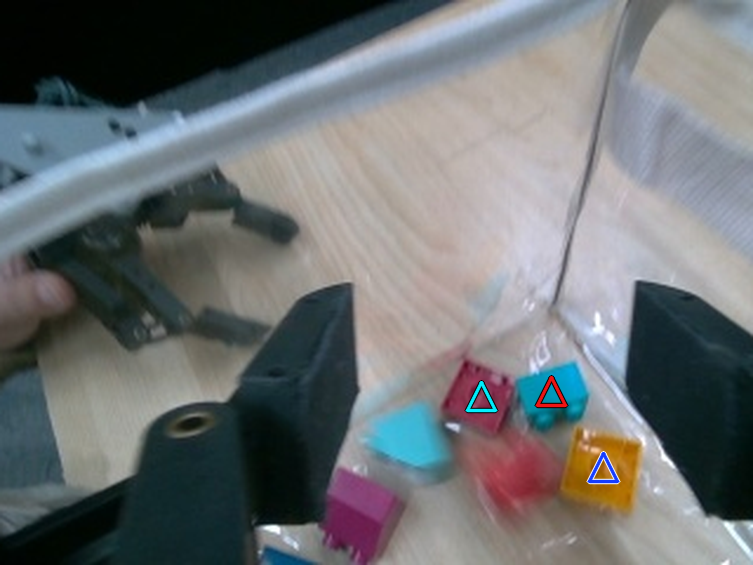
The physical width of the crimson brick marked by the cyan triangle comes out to 3.2 cm.
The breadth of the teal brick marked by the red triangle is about 3.3 cm.
